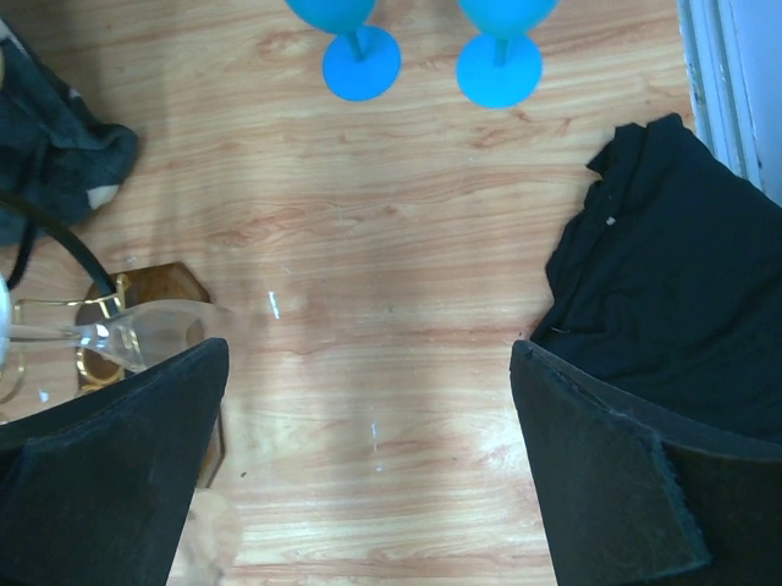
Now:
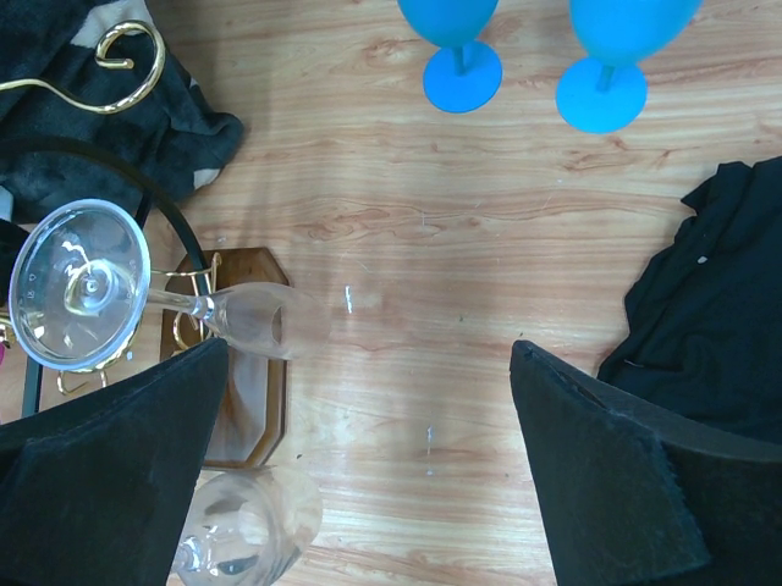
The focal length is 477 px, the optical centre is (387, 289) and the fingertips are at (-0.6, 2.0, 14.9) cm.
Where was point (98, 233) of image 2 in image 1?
out of view
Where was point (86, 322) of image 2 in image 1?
out of view
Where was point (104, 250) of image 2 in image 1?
out of view
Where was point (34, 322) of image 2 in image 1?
out of view
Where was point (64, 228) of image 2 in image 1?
out of view
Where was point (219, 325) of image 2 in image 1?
[122, 353]
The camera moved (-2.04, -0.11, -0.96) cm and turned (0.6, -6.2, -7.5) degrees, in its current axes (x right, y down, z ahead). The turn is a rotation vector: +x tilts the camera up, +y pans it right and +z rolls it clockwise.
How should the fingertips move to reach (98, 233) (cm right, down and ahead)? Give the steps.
Match in image 1: out of view, so can't triangulate
Depth by eye ≈ 19.7 cm
Right of the camera ≈ -12.1 cm
Down from the camera ≈ -2.3 cm
Offset = (right, down, depth) - fingertips = (-12.1, -2.3, 19.7) - (-0.6, 2.0, 14.9) = (-11.5, -4.3, 4.8) cm
Between the fingers? no
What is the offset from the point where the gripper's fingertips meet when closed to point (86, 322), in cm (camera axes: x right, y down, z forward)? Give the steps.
Match in image 1: out of view, so can't triangulate
Depth by eye ≈ 19.4 cm
Right of the camera ≈ -12.4 cm
Down from the camera ≈ 1.4 cm
Offset = (right, down, depth) - fingertips = (-12.4, 1.4, 19.4) - (-0.6, 2.0, 14.9) = (-11.8, -0.6, 4.5) cm
Between the fingers? no
